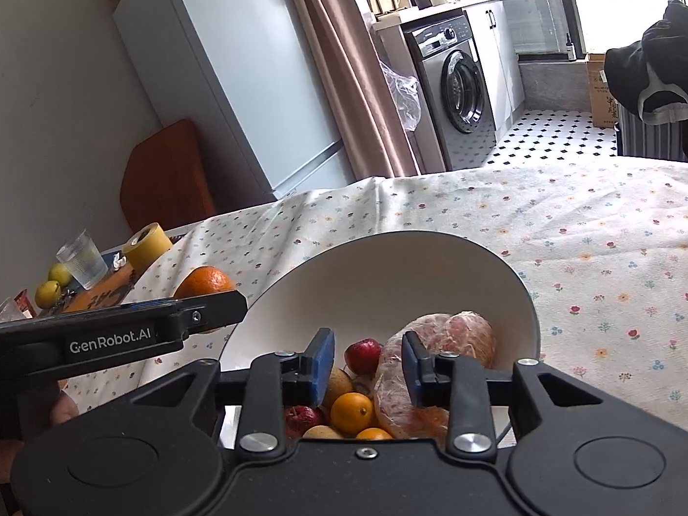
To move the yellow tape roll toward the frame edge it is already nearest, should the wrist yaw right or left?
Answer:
right
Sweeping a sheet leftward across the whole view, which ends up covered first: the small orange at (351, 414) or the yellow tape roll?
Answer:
the small orange
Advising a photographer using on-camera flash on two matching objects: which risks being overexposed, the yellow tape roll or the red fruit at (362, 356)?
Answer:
the red fruit
